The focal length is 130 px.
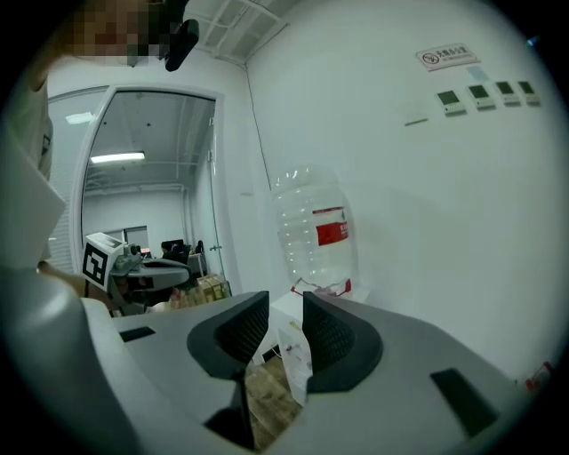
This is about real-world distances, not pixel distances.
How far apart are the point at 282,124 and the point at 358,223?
706mm

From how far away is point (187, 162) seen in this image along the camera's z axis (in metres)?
2.921

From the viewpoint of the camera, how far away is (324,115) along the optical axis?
1.656 feet

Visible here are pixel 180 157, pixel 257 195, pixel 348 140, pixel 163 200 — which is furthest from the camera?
pixel 163 200

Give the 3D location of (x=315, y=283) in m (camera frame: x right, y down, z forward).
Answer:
(0.106, 0.199, 0.446)

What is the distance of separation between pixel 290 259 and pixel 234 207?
608 millimetres

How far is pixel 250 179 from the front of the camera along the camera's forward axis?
3.180 ft

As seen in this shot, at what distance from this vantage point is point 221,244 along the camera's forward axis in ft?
2.700

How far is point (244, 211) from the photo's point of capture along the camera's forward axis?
931 mm

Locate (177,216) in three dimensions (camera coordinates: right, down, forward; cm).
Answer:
(-320.4, -32.8, 338.7)

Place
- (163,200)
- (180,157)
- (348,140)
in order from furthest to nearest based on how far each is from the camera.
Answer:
(163,200) > (180,157) > (348,140)

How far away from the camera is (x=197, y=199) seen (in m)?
3.147

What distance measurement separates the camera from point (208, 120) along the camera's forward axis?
203.7 cm

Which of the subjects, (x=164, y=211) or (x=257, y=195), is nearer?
(x=257, y=195)

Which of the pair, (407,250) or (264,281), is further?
(264,281)

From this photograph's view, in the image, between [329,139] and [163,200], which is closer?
[329,139]

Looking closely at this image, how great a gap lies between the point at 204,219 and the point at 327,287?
3.043 meters

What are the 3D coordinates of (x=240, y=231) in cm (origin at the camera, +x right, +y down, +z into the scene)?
(-30.6, 2.9, 90.2)

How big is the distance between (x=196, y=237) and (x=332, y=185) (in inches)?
171.35

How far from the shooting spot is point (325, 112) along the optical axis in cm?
49.5

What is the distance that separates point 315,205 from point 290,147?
1.615ft

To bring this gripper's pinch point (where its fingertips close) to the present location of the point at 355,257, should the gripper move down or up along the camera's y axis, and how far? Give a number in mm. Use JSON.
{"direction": "down", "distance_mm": 67}

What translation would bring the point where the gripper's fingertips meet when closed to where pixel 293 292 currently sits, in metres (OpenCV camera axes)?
(0.042, 0.205, 0.392)

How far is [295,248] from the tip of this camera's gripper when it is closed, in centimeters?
33.0

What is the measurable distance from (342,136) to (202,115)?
284.4 centimetres

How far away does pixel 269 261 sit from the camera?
0.929 meters

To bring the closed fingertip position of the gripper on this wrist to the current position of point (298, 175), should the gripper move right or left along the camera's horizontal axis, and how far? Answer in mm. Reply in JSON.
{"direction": "right", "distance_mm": 46}
